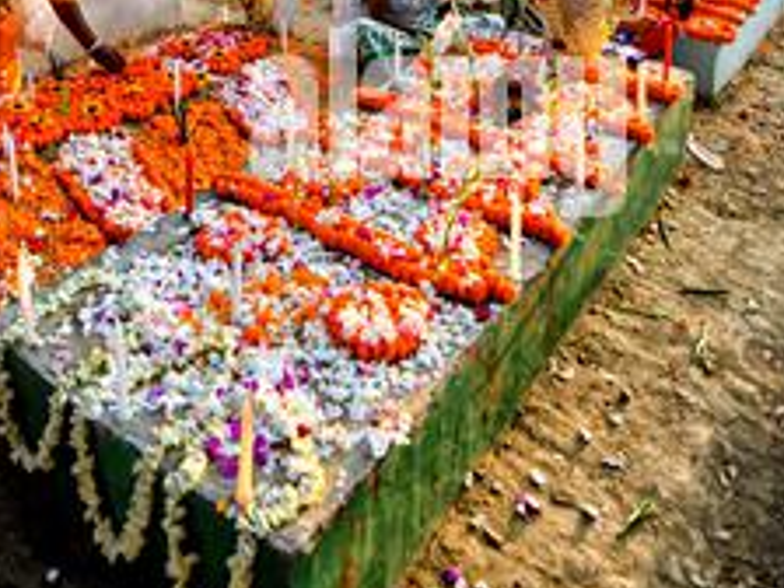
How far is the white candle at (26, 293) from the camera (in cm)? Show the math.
Endpoints: (23, 246), (30, 330)
Actual size: about 29.4 cm
Size in the image = sqrt((30 - 23)^2 + (330 - 246)^2) = 84 px
Focal length: about 920 px
Depth = focal length * actual size / size in the image = 920 * 29.4 / 84 = 322.0 cm
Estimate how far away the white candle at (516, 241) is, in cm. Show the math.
Endpoints: (516, 190), (515, 282)
Actual size: about 37.7 cm
Size in the image = sqrt((516 - 515)^2 + (282 - 190)^2) = 92 px
Depth = focal length * actual size / size in the image = 920 * 37.7 / 92 = 377.0 cm
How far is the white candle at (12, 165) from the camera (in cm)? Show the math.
Endpoints: (7, 130), (15, 200)
Actual size: about 36.0 cm
Size in the image = sqrt((15 - 7)^2 + (200 - 130)^2) = 70 px
Depth = focal length * actual size / size in the image = 920 * 36.0 / 70 = 473.1 cm
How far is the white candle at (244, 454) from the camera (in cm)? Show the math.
Endpoints: (246, 397), (244, 514)
Actual size: about 32.0 cm
Size in the image = sqrt((246 - 244)^2 + (514 - 397)^2) = 117 px
Depth = focal length * actual size / size in the image = 920 * 32.0 / 117 = 251.6 cm
